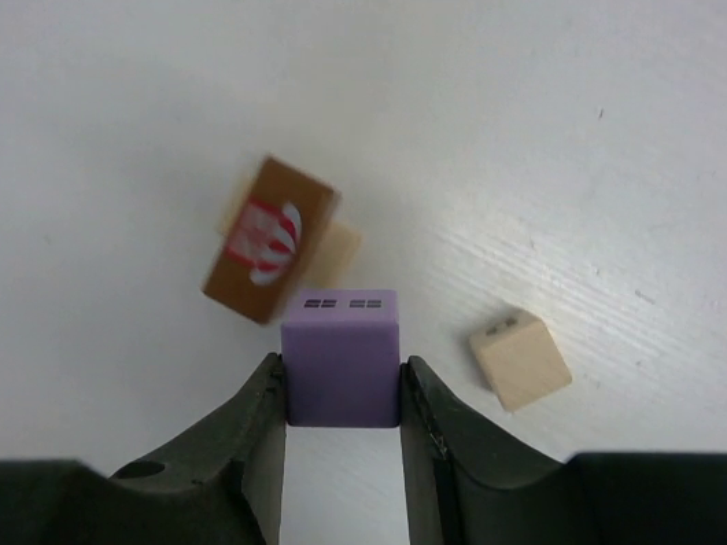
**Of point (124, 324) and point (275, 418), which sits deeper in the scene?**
Point (124, 324) lies farther out.

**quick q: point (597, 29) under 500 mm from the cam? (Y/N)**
Y.

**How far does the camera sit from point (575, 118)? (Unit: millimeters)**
Approximately 236 mm.

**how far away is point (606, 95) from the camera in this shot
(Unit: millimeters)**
It's about 234 mm away.

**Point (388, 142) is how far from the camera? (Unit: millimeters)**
The depth is 241 mm.

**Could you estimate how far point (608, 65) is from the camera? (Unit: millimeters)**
Depth: 234 mm.

